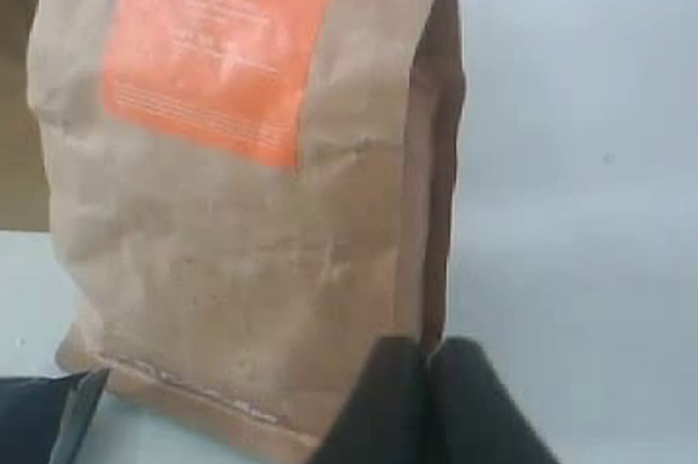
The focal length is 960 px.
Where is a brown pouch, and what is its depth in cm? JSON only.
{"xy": [248, 65], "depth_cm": 26.5}
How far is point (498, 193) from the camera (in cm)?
42.6
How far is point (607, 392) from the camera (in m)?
0.34
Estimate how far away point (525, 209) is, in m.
0.42
